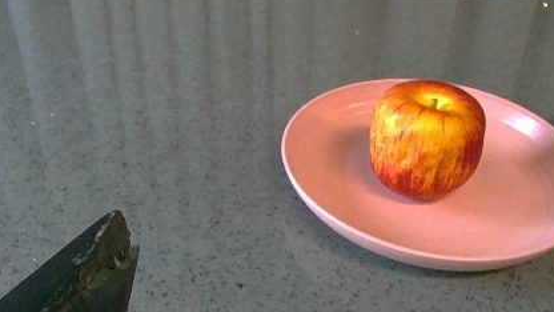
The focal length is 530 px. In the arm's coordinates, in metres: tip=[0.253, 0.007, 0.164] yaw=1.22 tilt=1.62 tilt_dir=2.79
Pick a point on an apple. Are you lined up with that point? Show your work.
Apple: at (428, 140)
Going straight down, the gripper lands: below the picture
Error right in the picture ≈ 0.069 m
Error up in the picture ≈ 0.176 m
Picture right, in the arm's axes = (cos(yaw), sin(yaw)) = (cos(1.22), sin(1.22)) = (0.344, 0.939)
Picture up, in the arm's axes = (-sin(yaw), cos(yaw)) = (-0.939, 0.344)
Move = error right × picture right + error up × picture up = 0.069 × (0.344, 0.939) + 0.176 × (-0.939, 0.344) = (-0.142, 0.125) m
New position = tip + move = (0.253, 0.007) + (-0.142, 0.125) = (0.111, 0.132) m
Distance to move = √((-0.142)² + 0.125²) = 0.189 m
Lined up (within 0.02 m)? 0.189 ≥ 0.02, so no
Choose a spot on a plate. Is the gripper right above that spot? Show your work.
Plate: at (322, 166)
Going straight down, the gripper lands: below the picture
Error right in the picture ≈ 0.015 m
Error up in the picture ≈ 0.219 m
Picture right, in the arm's axes = (cos(yaw), sin(yaw)) = (cos(1.22), sin(1.22)) = (0.344, 0.939)
Picture up, in the arm's axes = (-sin(yaw), cos(yaw)) = (-0.939, 0.344)
Move = error right × picture right + error up × picture up = 0.015 × (0.344, 0.939) + 0.219 × (-0.939, 0.344) = (-0.200, 0.089) m
New position = tip + move = (0.253, 0.007) + (-0.200, 0.089) = (0.053, 0.096) m
Distance to move = √((-0.200)² + 0.089²) = 0.219 m
Lined up (within 0.02 m)? 0.219 ≥ 0.02, so no
